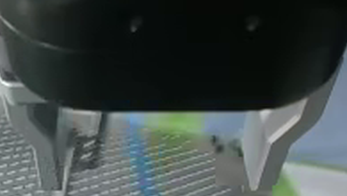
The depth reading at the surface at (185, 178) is 577 mm.
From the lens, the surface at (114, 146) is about 617 mm away.
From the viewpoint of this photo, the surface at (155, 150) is 636 mm away.
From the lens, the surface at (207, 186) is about 572 mm away.
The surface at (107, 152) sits 597 mm from the camera.
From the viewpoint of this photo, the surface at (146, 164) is 590 mm away.
